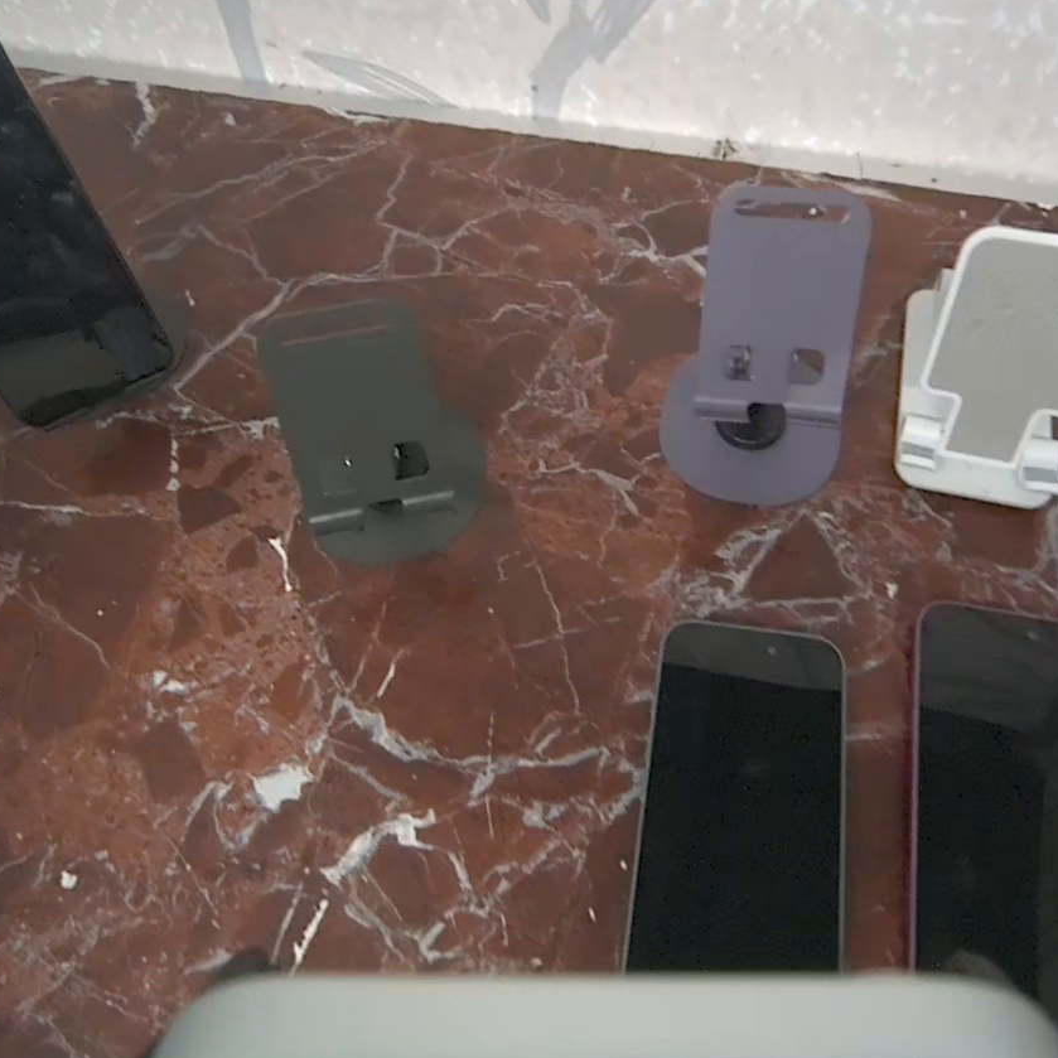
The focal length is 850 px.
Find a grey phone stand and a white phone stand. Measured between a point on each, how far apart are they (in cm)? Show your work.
Grey phone stand: at (759, 392), depth ≈ 34.3 cm
White phone stand: at (1020, 319), depth ≈ 32.9 cm
Offset in the image plane ≈ 10.2 cm
Depth offset = 34.3 - 32.9 = 1.4 cm
Total distance = sqrt(offset in the image plane^2 + depth offset^2) = sqrt(10.2^2 + 1.4^2) = 10.3 cm
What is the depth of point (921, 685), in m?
0.324
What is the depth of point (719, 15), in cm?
47.4
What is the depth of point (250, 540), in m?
0.377
